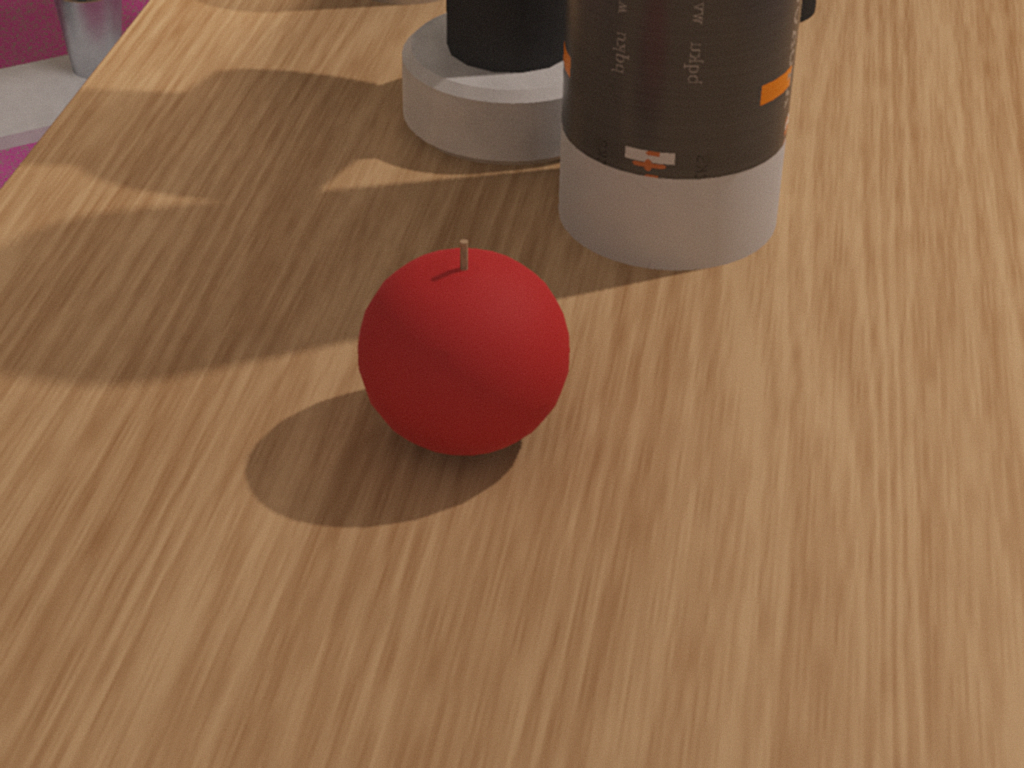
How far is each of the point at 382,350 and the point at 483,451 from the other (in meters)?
0.048

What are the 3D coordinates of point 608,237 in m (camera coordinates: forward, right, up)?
(0.717, 0.037, 0.057)

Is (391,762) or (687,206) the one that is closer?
(391,762)

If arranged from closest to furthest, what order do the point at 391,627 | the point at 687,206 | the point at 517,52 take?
the point at 391,627
the point at 687,206
the point at 517,52

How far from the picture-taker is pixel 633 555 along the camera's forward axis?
1.904 feet

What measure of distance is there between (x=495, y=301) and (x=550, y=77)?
0.213 m

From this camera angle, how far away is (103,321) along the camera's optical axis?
681mm

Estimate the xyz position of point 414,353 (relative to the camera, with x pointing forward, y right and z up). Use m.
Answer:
(0.581, -0.031, 0.010)

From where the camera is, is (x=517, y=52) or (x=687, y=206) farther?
(x=517, y=52)

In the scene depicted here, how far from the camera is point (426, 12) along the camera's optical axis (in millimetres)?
903

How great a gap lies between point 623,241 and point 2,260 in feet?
0.784

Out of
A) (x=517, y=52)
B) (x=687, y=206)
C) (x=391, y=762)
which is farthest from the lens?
(x=517, y=52)

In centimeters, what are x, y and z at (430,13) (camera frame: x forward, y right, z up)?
(90.2, -4.0, 18.0)

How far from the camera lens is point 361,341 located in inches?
23.71

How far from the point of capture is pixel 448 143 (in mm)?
780

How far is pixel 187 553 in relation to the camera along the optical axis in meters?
0.578

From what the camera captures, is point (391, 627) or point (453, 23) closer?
point (391, 627)

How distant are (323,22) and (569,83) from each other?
228 millimetres

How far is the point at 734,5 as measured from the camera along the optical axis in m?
0.654

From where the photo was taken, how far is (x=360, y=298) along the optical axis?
0.697 metres

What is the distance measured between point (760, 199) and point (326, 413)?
0.194 metres

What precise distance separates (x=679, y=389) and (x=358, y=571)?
5.68 inches

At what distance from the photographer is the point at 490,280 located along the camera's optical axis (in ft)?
1.937
